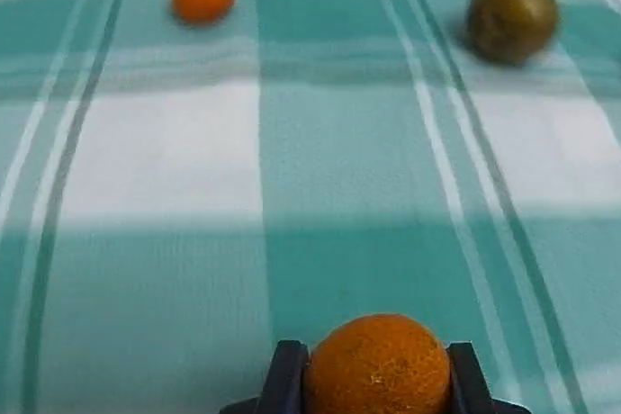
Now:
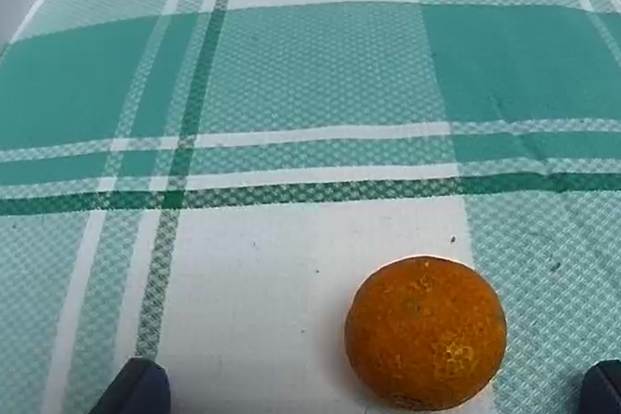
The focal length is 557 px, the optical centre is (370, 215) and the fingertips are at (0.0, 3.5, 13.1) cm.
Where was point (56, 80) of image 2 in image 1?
out of view
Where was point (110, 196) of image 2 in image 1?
out of view
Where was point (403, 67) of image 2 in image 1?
[240, 341]
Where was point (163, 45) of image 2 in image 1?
out of view
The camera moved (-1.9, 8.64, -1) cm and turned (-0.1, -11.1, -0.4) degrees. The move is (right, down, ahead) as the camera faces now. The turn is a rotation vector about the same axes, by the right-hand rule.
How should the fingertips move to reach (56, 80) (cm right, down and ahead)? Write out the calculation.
In image 1: out of view, so can't triangulate
Depth by eye ≈ 18.4 cm
Right of the camera ≈ -12.0 cm
Down from the camera ≈ -5.2 cm
Offset = (right, down, depth) - fingertips = (-12.0, -5.2, 18.4) - (0.0, 3.5, 13.1) = (-12.0, -8.7, 5.3) cm
Between the fingers? no
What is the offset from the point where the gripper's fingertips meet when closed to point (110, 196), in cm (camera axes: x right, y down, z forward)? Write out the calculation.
In image 1: out of view, so can't triangulate
Depth by eye ≈ 14.8 cm
Right of the camera ≈ -7.5 cm
Down from the camera ≈ -0.6 cm
Offset = (right, down, depth) - fingertips = (-7.5, -0.6, 14.8) - (0.0, 3.5, 13.1) = (-7.5, -4.1, 1.7) cm
Between the fingers? no
